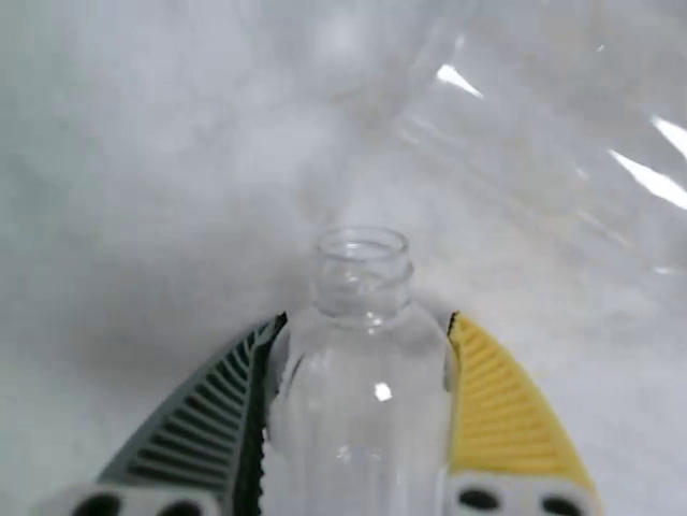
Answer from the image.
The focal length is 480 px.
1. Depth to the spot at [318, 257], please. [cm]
12.3
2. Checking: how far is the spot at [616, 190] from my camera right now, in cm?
11.9
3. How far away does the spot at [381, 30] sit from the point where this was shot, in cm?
10.9
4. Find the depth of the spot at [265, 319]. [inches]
5.1
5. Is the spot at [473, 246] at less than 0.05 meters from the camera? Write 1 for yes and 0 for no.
0
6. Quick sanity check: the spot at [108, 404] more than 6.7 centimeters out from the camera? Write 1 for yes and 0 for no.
1
